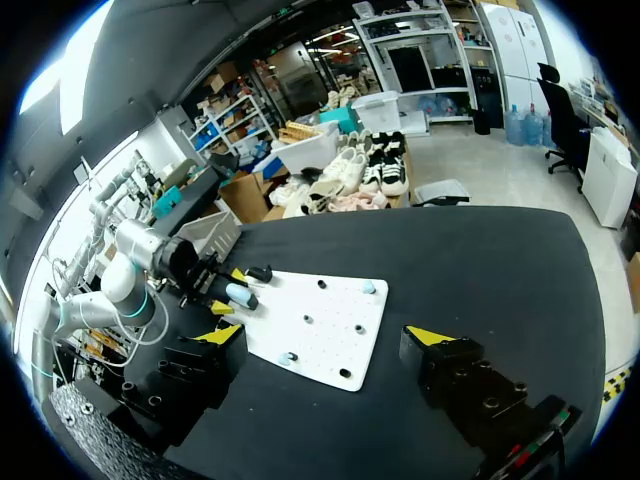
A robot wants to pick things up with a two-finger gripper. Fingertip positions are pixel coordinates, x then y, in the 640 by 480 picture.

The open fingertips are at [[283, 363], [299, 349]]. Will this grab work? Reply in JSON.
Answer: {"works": false, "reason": "slips"}

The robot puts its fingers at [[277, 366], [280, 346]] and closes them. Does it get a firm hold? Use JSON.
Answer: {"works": false, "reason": "misses"}

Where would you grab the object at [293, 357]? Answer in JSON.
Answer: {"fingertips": [[290, 367], [292, 346]]}

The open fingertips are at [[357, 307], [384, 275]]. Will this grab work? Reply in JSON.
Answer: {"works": true}

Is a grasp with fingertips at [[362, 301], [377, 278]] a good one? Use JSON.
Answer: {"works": true}

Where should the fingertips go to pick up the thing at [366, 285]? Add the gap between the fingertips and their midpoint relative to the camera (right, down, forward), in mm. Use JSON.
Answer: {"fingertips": [[370, 271], [370, 308]], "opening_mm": 61, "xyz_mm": [64, 54, 289]}

